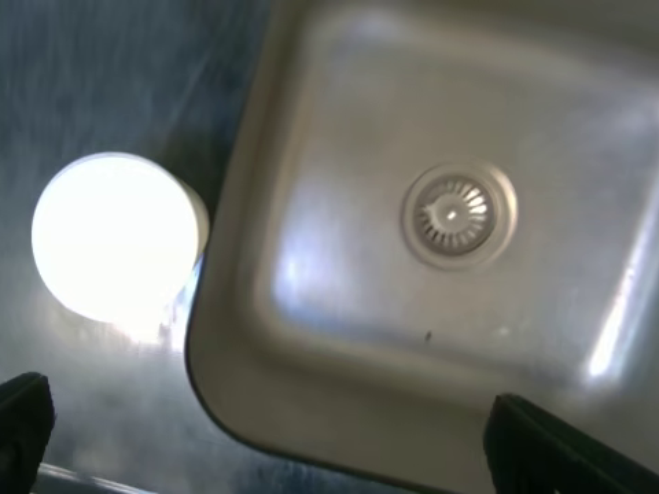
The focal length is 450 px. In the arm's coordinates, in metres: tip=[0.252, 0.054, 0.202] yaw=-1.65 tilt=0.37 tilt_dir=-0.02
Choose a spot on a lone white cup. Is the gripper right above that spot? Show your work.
Lone white cup: pixel (117, 236)
Where the gripper would land: (279, 266)
Error right in the image ≈ -0.073 m
Error up in the image ≈ 0.025 m
Image right, in the arm's axes = (cos(yaw), sin(yaw)) = (cos(-1.65), sin(-1.65)) = (-0.079, -0.997)
Image up, in the arm's axes = (-sin(yaw), cos(yaw)) = (0.997, -0.079)
Move = error right · image right + error up · image up = -0.073 · (-0.079, -0.997) + 0.025 · (0.997, -0.079) = (0.031, 0.071) m
New position = tip + move = (0.252, 0.054) + (0.031, 0.071) = (0.283, 0.125) m
Distance to move = √(0.031² + 0.071²) = 0.077 m
Lined up (within 0.02 m)? 0.077 ≥ 0.02, so no
